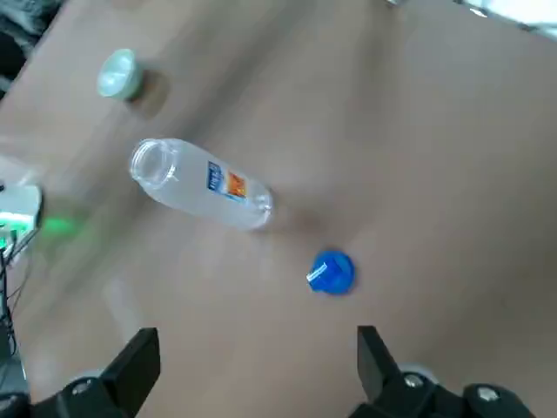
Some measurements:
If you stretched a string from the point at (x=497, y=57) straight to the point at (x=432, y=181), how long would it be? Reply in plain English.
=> Measured in 3D, the distance from the point at (x=497, y=57) to the point at (x=432, y=181) is 19.8 cm.
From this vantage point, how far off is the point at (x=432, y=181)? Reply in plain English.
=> The range from the camera to the point at (x=432, y=181) is 47.5 cm.
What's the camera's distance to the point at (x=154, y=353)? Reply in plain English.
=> The point at (x=154, y=353) has a depth from the camera of 13.4 cm.
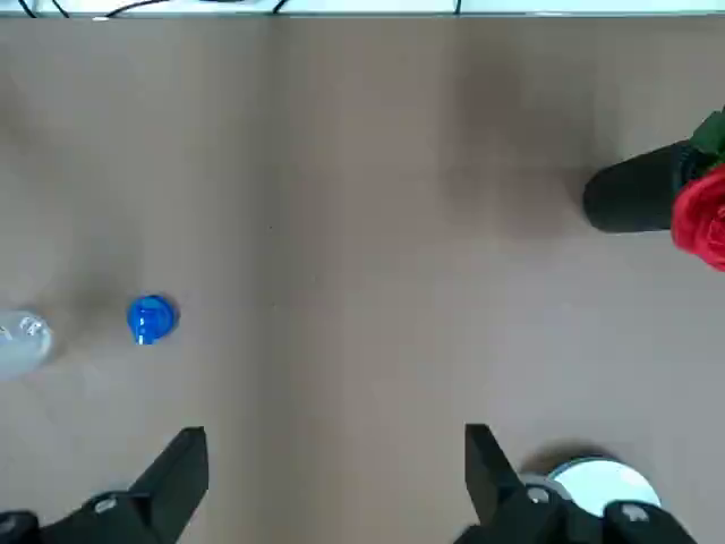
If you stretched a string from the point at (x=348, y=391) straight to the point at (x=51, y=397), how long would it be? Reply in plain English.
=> Measured in 3D, the distance from the point at (x=348, y=391) to the point at (x=51, y=397) is 44.0 cm.
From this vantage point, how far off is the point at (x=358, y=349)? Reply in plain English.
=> The range from the camera to the point at (x=358, y=349) is 64.8 cm.
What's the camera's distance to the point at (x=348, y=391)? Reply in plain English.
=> The point at (x=348, y=391) has a depth from the camera of 65.0 cm.
